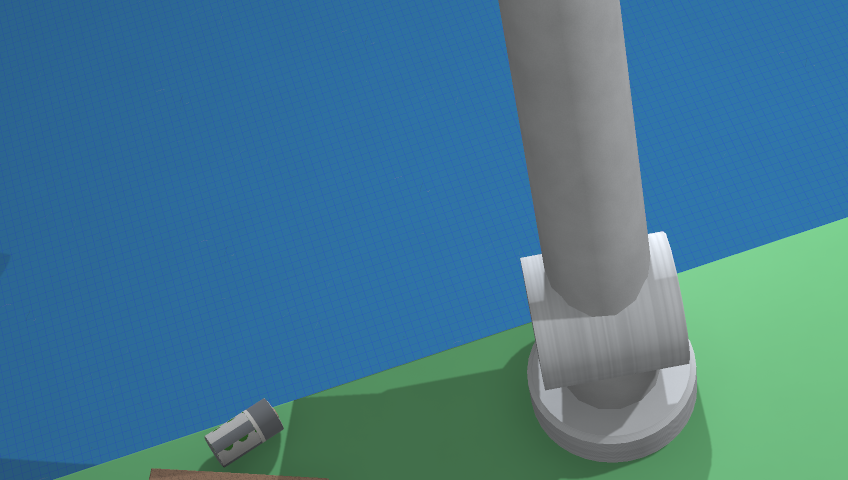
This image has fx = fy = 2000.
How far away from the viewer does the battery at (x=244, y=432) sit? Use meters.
Roughly 1.39 m.
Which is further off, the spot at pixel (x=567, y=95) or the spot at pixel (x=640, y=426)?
I think the spot at pixel (x=640, y=426).
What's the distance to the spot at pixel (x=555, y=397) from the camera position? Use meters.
I'd say 1.36 m.
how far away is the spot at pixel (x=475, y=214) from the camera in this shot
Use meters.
Looks like 2.26 m.
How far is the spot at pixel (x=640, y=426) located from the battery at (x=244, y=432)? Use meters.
About 0.27 m.
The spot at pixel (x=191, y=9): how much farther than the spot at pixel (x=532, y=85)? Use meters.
That's about 1.35 m.
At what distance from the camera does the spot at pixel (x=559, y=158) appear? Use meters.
The spot at pixel (x=559, y=158) sits about 1.17 m away.
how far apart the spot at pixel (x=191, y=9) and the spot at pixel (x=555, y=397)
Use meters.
Looks like 1.26 m.
